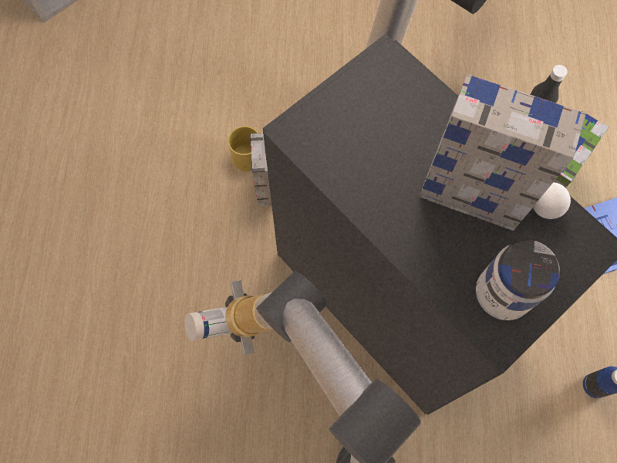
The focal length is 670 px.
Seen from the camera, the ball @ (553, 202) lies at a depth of 90 cm.
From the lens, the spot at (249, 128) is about 154 cm away.
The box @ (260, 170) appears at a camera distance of 139 cm.
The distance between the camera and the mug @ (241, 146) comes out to 161 cm.
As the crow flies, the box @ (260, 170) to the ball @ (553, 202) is 66 cm.
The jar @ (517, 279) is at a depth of 79 cm.
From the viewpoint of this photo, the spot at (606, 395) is 136 cm away.
